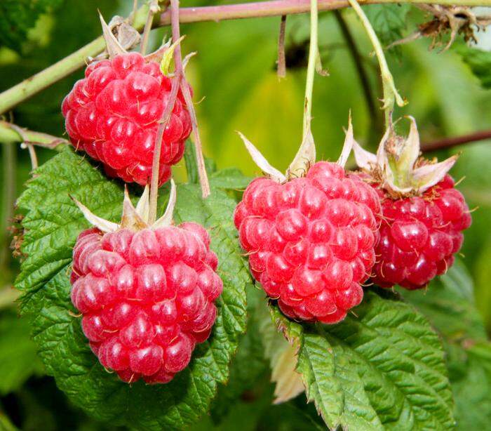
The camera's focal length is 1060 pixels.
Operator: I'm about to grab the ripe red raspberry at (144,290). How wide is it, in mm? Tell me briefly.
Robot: roughly 19 mm
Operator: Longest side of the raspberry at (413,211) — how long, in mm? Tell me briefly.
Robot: 24 mm.
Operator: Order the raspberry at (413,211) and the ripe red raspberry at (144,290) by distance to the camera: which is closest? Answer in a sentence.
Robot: The ripe red raspberry is nearer the lens.
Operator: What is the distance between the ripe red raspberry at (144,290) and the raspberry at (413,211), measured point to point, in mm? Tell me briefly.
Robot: About 44 mm, straight-line.
